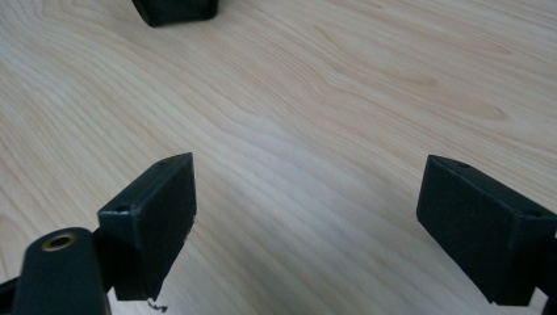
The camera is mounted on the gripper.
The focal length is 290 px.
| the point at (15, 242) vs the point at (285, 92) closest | point at (15, 242) |
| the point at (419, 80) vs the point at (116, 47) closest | point at (419, 80) |
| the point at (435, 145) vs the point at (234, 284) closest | point at (234, 284) |
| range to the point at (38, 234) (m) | 0.132 |
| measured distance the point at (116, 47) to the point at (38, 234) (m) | 0.145 |
